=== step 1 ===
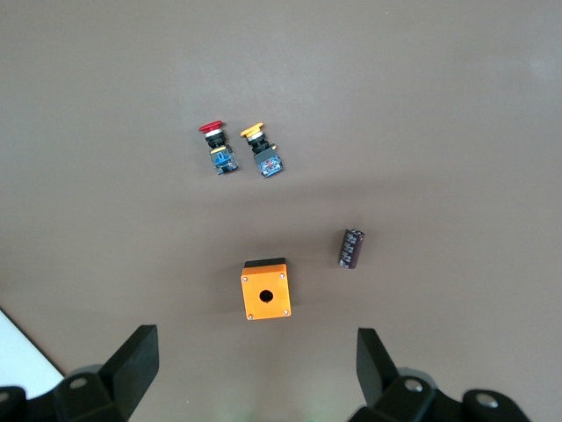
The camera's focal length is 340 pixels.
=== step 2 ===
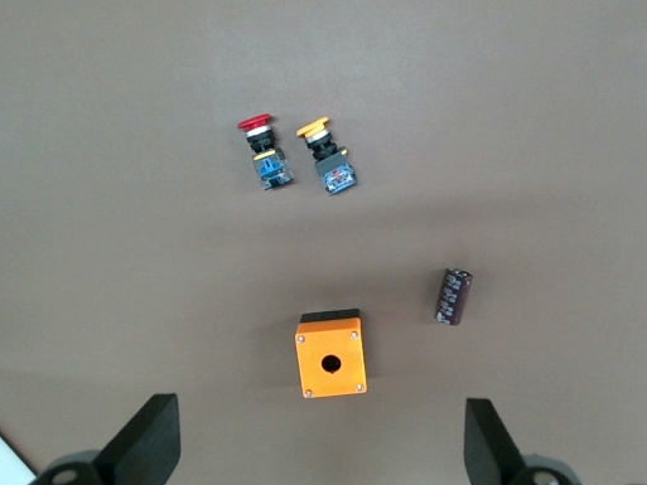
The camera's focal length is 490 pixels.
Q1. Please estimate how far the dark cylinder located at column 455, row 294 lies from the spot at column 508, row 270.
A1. Somewhere around 3.0 inches.

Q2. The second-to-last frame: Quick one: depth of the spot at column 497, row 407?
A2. The depth is 3.6 inches.

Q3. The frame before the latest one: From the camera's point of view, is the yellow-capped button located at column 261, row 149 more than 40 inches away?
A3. Nope.

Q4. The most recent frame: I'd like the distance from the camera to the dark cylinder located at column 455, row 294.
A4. Around 21.7 inches.

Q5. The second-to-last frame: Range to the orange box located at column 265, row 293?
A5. Roughly 21.7 inches from the viewpoint.

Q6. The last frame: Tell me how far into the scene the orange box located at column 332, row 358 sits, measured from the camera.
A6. The camera is 21.8 inches from the orange box located at column 332, row 358.

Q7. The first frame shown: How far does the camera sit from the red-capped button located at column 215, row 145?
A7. Approximately 20.5 inches.

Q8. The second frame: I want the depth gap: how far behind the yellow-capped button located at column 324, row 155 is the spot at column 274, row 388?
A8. Roughly 3.5 inches.

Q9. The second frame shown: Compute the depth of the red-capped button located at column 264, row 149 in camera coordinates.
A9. Somewhere near 21.0 inches.

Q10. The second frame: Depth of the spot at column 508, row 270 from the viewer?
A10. Depth: 22.3 inches.

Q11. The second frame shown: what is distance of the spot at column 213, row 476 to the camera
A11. Its depth is about 25.8 inches.

